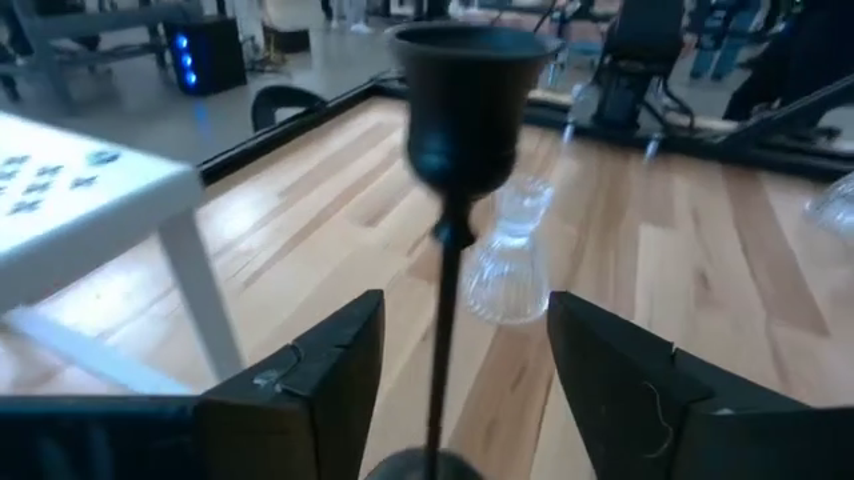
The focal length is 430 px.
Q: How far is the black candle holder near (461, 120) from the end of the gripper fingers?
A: Approx. 5.2 cm
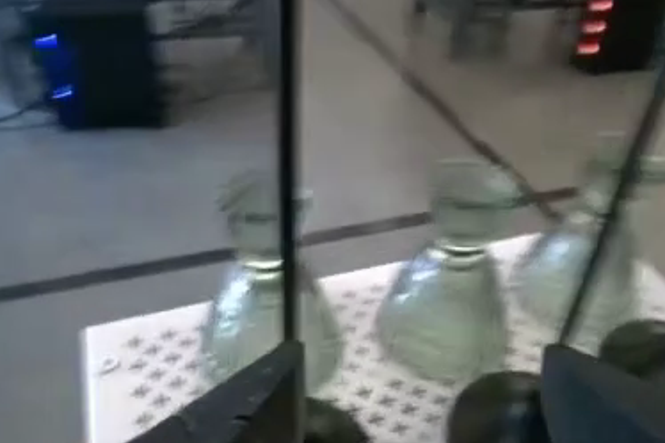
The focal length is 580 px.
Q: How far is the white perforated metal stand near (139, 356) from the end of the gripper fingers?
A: Approx. 21.4 cm
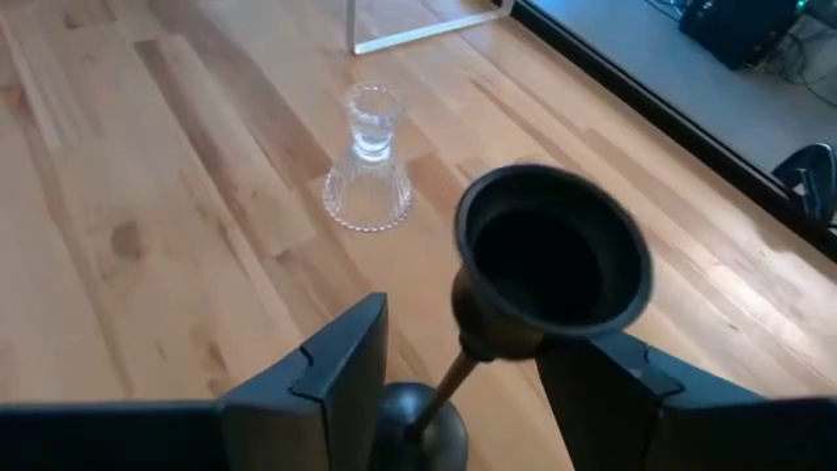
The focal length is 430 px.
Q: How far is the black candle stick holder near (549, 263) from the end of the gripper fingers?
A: Approx. 2.9 cm
